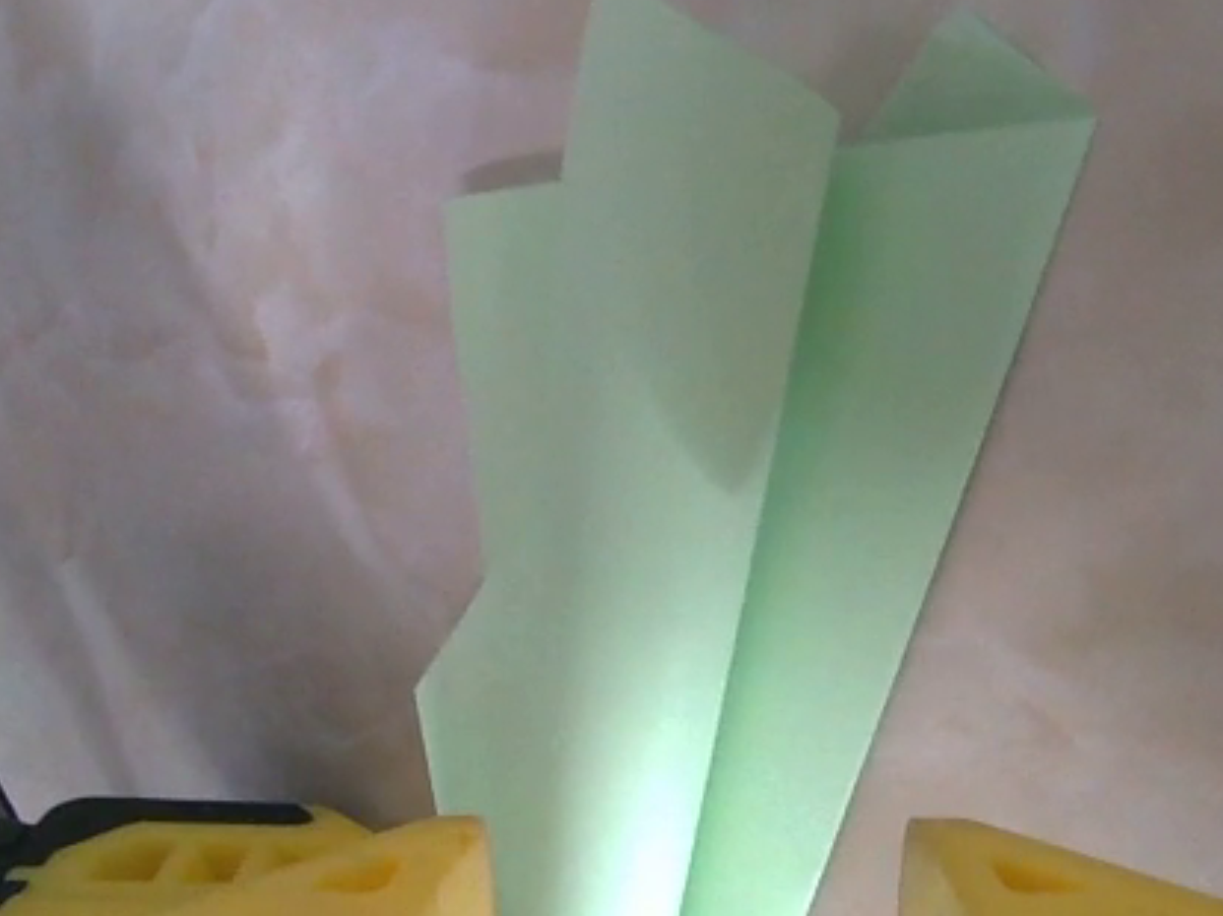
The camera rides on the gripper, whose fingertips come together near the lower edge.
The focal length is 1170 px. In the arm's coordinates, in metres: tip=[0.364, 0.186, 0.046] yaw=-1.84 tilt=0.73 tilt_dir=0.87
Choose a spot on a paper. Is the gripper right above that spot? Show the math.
Paper: at (722, 486)
Where the gripper would land: (912, 732)
Gap right in the picture ≈ -0.021 m
Gap up in the picture ≈ 0.024 m
Picture right, in the arm's axes = (cos(yaw), sin(yaw)) = (cos(-1.84), sin(-1.84)) = (-0.266, -0.964)
Picture up, in the arm's axes = (-sin(yaw), cos(yaw)) = (0.964, -0.266)
Move = gap right × picture right + gap up × picture up = -0.021 × (-0.266, -0.964) + 0.024 × (0.964, -0.266) = (0.029, 0.014) m
Target = tip + move = (0.364, 0.186) + (0.029, 0.014) = (0.393, 0.200) m
Distance to move = √(0.029² + 0.014²) = 0.032 m
Lined up (within 0.02 m)? 0.032 ≥ 0.02, so no
